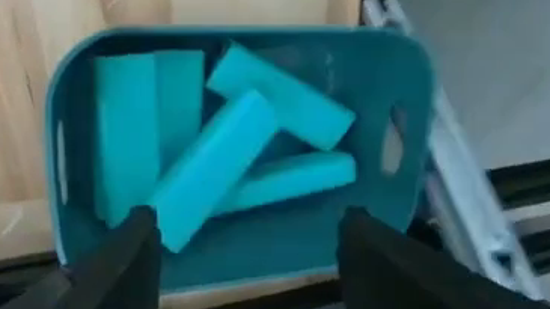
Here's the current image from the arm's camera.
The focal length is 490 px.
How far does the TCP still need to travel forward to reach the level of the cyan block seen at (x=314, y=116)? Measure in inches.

5.0

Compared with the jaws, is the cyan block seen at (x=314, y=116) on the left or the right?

right

